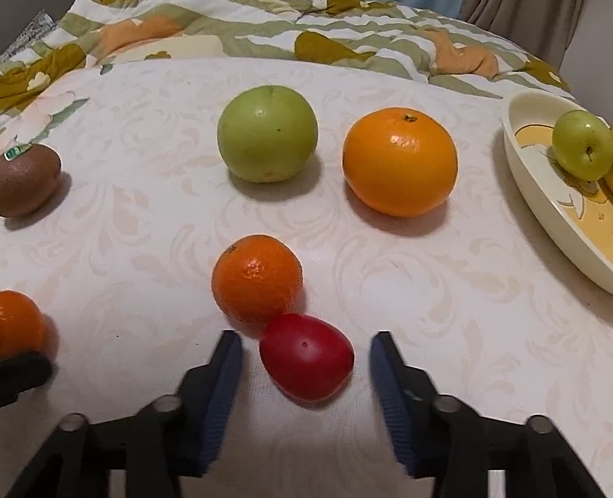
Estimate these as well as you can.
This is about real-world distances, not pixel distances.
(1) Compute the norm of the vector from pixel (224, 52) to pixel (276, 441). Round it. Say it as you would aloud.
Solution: Seventy-one centimetres.
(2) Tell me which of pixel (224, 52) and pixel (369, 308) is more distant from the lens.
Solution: Pixel (224, 52).
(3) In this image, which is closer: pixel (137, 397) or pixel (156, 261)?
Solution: Pixel (137, 397).
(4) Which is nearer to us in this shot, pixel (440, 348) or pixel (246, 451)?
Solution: Pixel (246, 451).
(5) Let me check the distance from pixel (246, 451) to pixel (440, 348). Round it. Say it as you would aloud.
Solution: Nine centimetres.
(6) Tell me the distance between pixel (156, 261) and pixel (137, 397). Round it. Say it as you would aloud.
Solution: Seven centimetres.
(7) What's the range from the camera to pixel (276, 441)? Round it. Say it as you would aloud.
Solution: Eleven centimetres.
